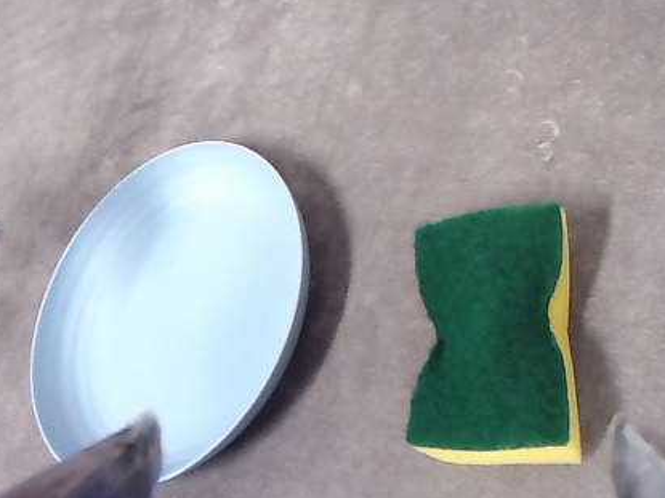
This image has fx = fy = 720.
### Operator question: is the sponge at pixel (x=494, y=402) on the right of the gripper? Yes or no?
Yes.

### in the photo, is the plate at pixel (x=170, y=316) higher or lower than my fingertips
In the photo, the plate at pixel (x=170, y=316) appears higher than the fingertips.

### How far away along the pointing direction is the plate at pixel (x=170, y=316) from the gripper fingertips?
27.4 cm.

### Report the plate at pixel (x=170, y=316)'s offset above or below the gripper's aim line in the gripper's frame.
For the arm to point straight at the plate at pixel (x=170, y=316), its up/down shift in the end effector's frame is 9.0 cm down.

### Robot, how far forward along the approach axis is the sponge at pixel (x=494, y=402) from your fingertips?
Close to 12.7 cm.

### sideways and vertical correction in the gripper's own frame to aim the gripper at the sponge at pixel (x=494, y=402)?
Go 4.1 cm to the right and 6.5 cm down.

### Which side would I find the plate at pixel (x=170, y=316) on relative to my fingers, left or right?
left

